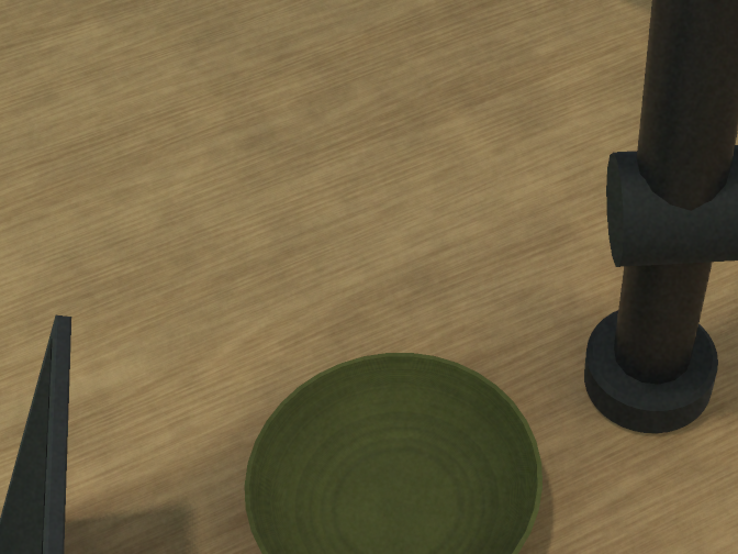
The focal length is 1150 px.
<question>Checking: how far is the bowl at <394, 463> from my camera right now?</question>
<answer>74 cm</answer>
<question>What's the camera's distance to the spot at <105, 162>?</question>
<answer>95 cm</answer>
<question>Give the depth of the spot at <534, 35> relative to the camera.</question>
<answer>100 cm</answer>
<question>The spot at <649, 334>: more than 50 cm from the lens or not? (yes/no)</question>
<answer>yes</answer>
<question>the depth at the spot at <455, 188>?</question>
<answer>90 cm</answer>
<question>please estimate depth for the spot at <518, 525></question>
<answer>68 cm</answer>
<question>depth of the spot at <417, 413></question>
<answer>76 cm</answer>
<question>How far is the spot at <115, 327> from where the picture was taken?</question>
<answer>84 cm</answer>
